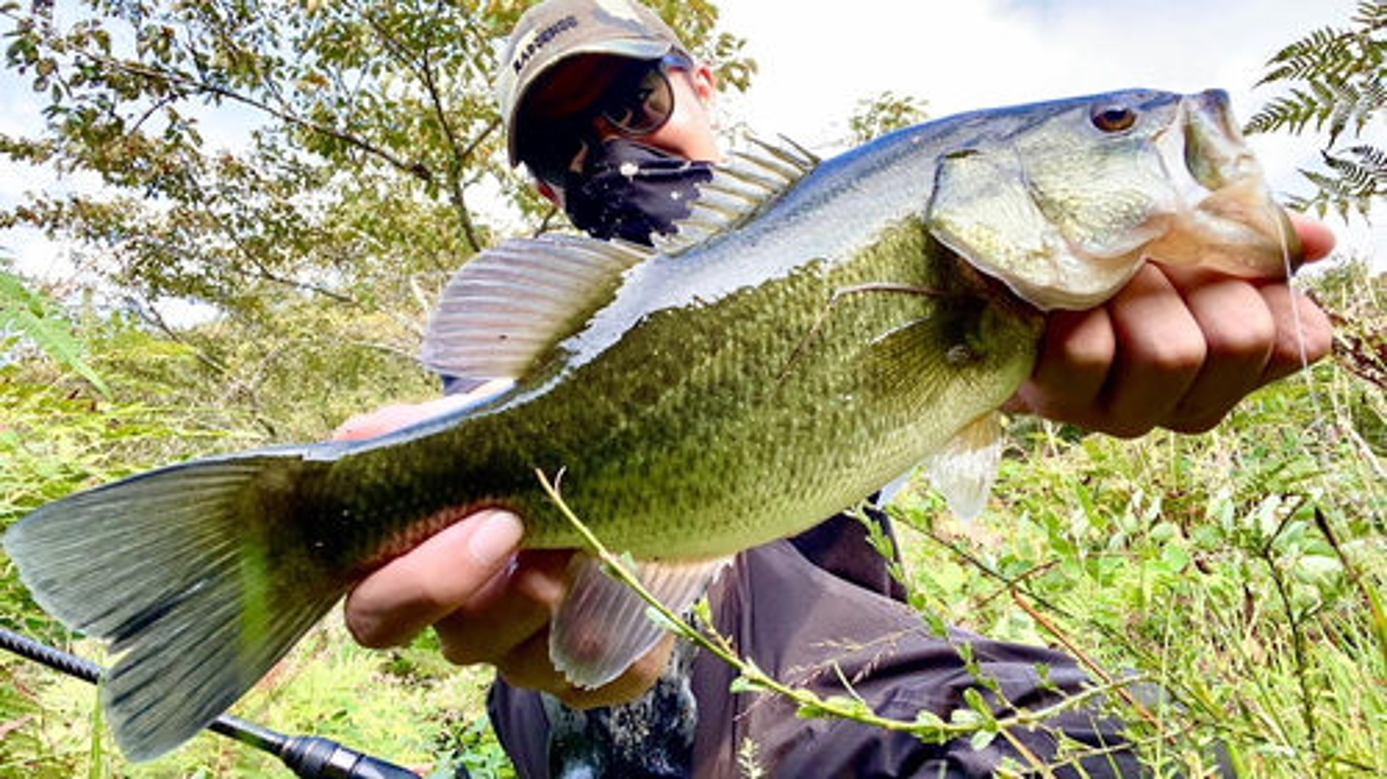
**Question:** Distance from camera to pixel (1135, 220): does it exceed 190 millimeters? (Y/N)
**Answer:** Y

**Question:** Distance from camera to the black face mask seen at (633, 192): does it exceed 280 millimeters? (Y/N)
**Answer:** Y

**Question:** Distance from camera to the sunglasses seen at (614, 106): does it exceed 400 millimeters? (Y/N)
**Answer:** Y

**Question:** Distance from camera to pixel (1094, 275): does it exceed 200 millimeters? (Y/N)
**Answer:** Y

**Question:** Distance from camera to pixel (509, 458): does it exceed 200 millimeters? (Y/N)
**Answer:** Y

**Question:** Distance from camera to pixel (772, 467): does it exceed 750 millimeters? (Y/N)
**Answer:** N

